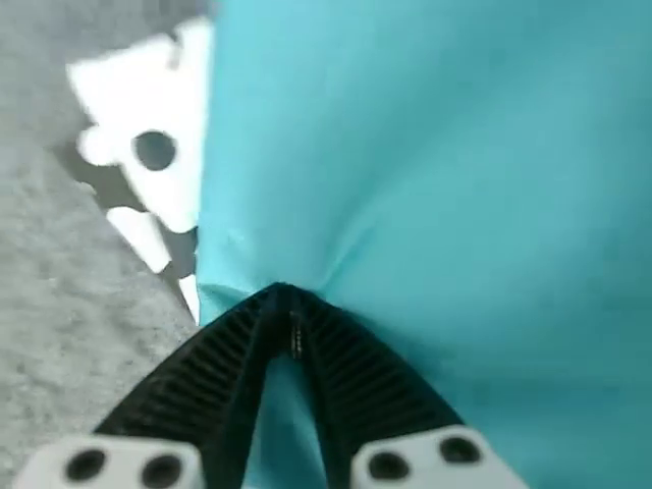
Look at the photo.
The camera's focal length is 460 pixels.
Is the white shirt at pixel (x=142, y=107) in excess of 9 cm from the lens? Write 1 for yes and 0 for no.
1
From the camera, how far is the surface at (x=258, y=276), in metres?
0.134 m.
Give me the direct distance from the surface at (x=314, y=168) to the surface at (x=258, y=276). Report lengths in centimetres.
3.7 cm.
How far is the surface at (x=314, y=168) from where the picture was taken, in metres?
0.120 m.
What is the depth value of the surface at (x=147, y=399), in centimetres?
9.1 cm.
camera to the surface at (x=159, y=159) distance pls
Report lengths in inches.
5.2 in.
